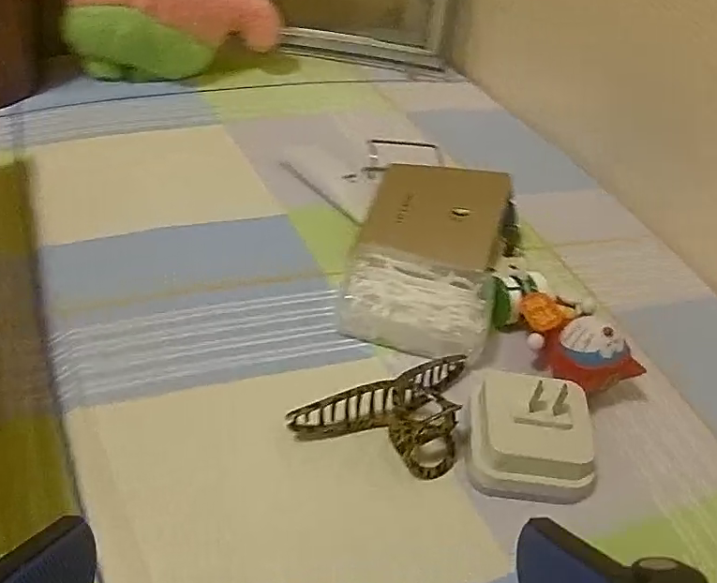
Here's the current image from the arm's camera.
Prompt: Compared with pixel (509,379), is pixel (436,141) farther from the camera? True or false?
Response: True

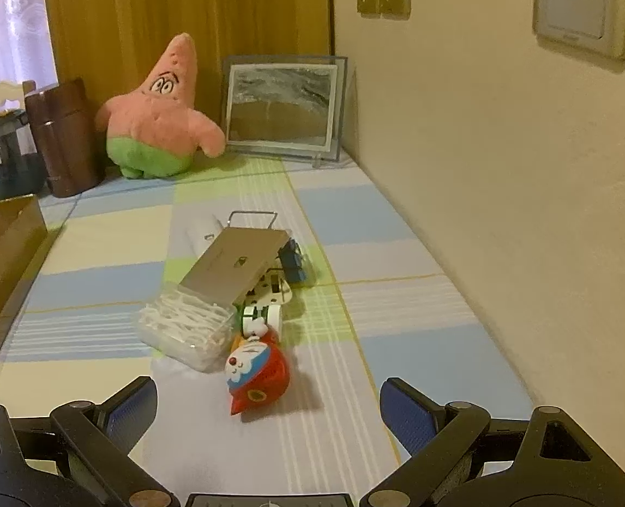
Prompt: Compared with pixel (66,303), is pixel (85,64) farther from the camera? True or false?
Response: True

